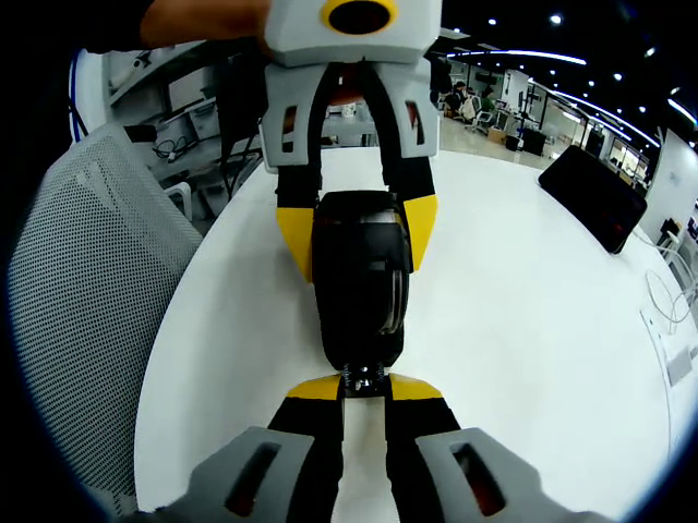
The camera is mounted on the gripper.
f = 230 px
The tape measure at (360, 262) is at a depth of 9.5 cm.
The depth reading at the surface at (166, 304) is 17.8 cm.
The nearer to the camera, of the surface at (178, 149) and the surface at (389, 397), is the surface at (389, 397).
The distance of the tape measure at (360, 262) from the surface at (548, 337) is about 17.0 cm.
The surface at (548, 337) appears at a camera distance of 13.6 cm.
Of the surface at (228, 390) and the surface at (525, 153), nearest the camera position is the surface at (228, 390).
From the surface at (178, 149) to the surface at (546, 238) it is 158.1 cm.
